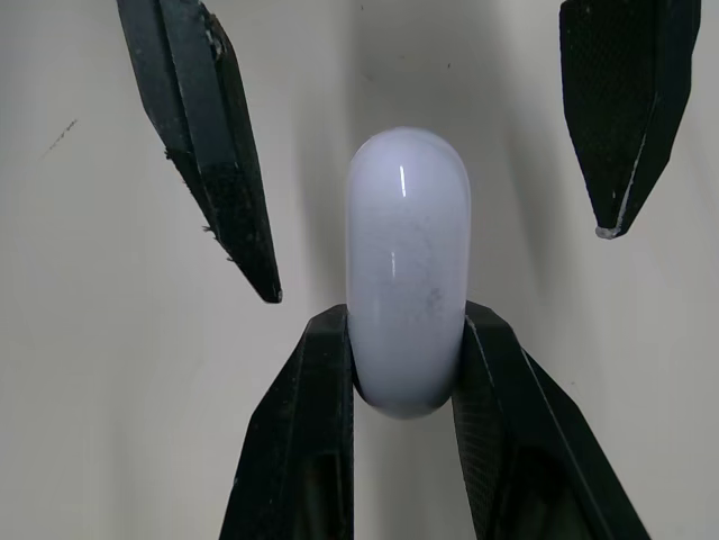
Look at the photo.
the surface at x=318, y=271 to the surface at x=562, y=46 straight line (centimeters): 10.7
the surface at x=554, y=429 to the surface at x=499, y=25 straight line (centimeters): 18.5
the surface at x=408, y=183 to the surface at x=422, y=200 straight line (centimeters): 0.4
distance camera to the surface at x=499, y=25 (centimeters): 19.0
